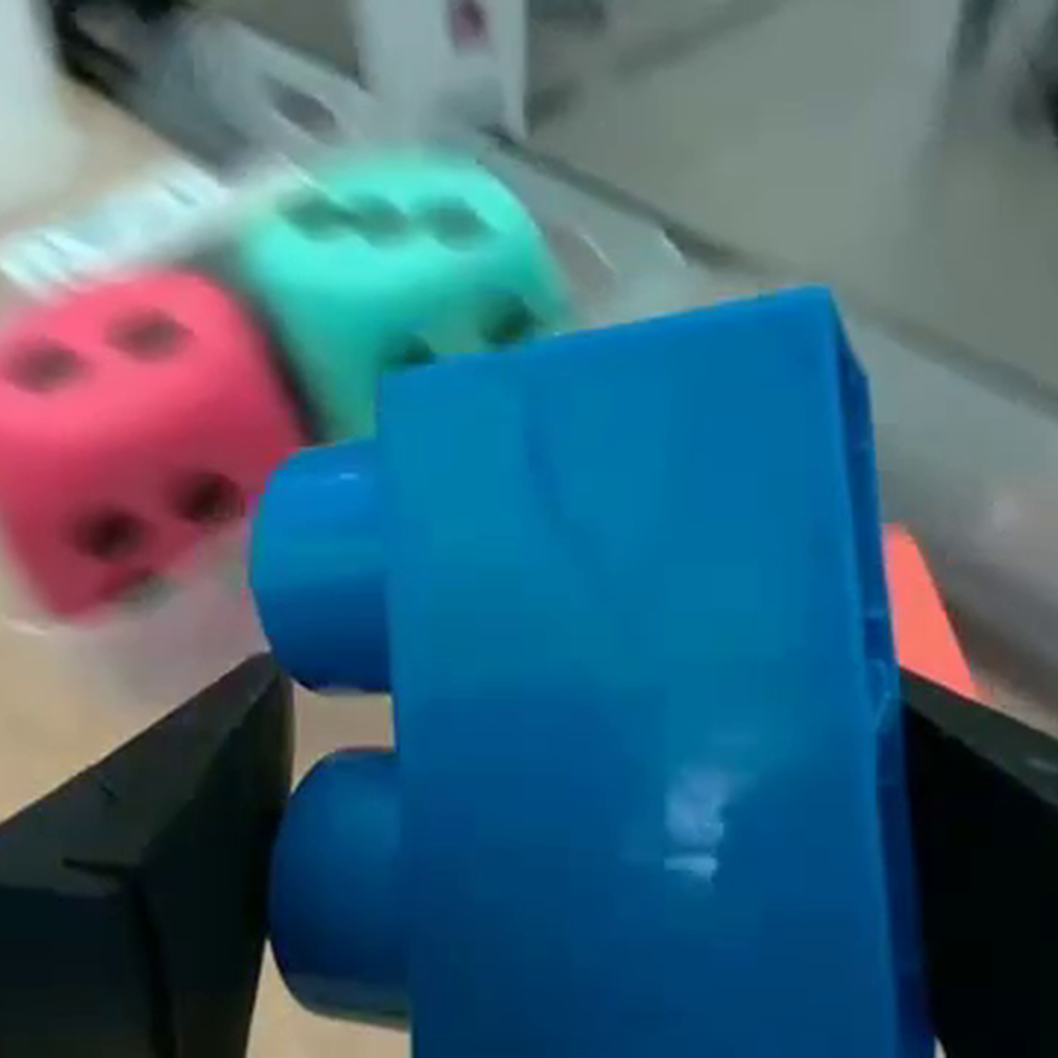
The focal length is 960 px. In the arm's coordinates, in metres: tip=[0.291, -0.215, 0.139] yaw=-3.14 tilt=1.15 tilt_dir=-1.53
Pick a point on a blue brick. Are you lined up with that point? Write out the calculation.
Blue brick: pixel (624, 677)
Where the gripper would land if it went straight down: (573, 692)
Offset right in the image ~ 0.004 m
Offset up in the image ~ -0.016 m
Image right, in the arm's axes = (cos(yaw), sin(yaw)) = (cos(-3.14), sin(-3.14)) = (-1.000, -0.002)
Image up, in the arm's axes = (-sin(yaw), cos(yaw)) = (0.002, -1.000)
Move = offset right * image right + offset up * image up = 0.004 * (-1.000, -0.002) + (-0.016) * (0.002, -1.000) = (-0.004, 0.016) m
Goal = tip + move = (0.291, -0.215) + (-0.004, 0.016) = (0.287, -0.199) m
Length of the move = sqrt((-0.004)**2 + 0.016**2) = 0.016 m
Lined up (within 0.02 m)? 0.016 < 0.02, so yes
